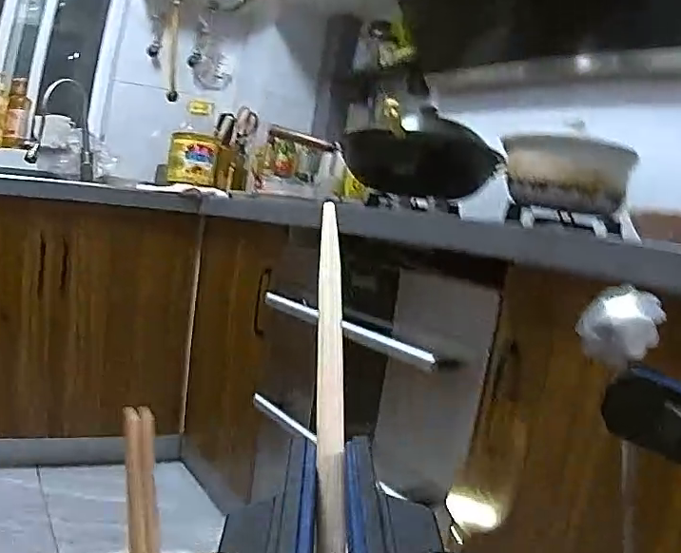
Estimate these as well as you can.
Compute the depth of pixel column 379, row 314 in camera coordinates. Use a full sentence.
The scene depth at pixel column 379, row 314 is 91.8 cm.
Looking at this photo, is pixel column 152, row 25 or pixel column 252, row 412 farther from where the picture was taken? Use a full sentence.
Comparing how far pixel column 152, row 25 and pixel column 252, row 412 are from the camera, the farther is pixel column 152, row 25.
Please compute the straight-line distance between pixel column 379, row 314 and pixel column 209, row 196. Use a full sentence.
Pixel column 379, row 314 and pixel column 209, row 196 are 77.0 cm apart.
how far away is pixel column 314, row 235 from pixel column 578, row 63
Use a full sentence.
The 3D distance between pixel column 578, row 63 and pixel column 314, row 235 comes to 72.2 cm.
So how far away from us is pixel column 578, row 63 in this picture? Use a full sentence.
The z-distance from the camera to pixel column 578, row 63 is 119.0 cm.
For my depth test, please say which of pixel column 209, row 196 and pixel column 314, row 235 is the farther object. Use a full sentence.
Of pixel column 209, row 196 and pixel column 314, row 235, the more distant from the viewpoint is pixel column 209, row 196.
Where along the depth axis is pixel column 333, row 360, counting from the camera? Use a full sentence.
Seen from the camera, pixel column 333, row 360 lies at a depth of 15.5 cm.
